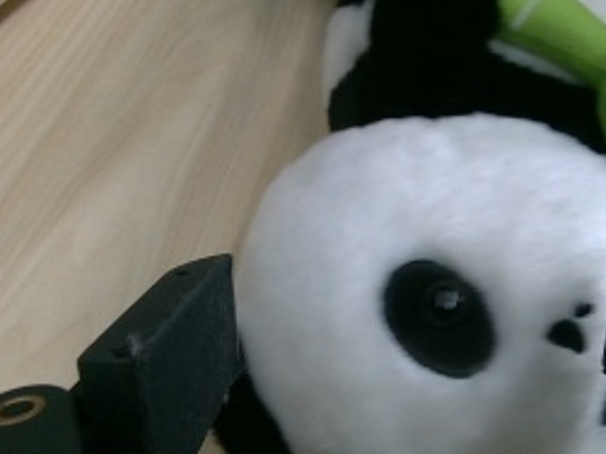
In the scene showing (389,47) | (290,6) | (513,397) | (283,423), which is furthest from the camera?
(290,6)

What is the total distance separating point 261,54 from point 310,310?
7.35 inches

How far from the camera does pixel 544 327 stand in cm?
10.4

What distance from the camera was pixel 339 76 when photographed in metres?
0.186

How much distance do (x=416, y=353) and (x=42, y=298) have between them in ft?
0.521

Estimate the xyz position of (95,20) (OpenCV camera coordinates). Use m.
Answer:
(-0.100, -0.101, 0.279)

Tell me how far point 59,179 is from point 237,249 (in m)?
0.081

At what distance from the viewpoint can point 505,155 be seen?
116mm

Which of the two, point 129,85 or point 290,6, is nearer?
point 129,85

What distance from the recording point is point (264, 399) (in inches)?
5.04

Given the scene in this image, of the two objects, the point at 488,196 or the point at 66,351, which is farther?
the point at 66,351

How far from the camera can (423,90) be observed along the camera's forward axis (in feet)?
0.523

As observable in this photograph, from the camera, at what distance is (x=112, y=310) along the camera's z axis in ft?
0.695

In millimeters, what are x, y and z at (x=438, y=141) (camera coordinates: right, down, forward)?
(33, -21, 125)

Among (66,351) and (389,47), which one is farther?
(66,351)

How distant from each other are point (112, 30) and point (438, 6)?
0.183 metres

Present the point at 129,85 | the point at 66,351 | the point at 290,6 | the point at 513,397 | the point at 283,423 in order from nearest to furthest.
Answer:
the point at 513,397 → the point at 283,423 → the point at 66,351 → the point at 129,85 → the point at 290,6

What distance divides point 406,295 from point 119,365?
0.233 ft

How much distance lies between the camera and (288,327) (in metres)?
0.127

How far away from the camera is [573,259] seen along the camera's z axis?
103mm

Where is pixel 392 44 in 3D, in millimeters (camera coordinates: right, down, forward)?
(28, -56, 162)

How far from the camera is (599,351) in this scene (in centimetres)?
9.7
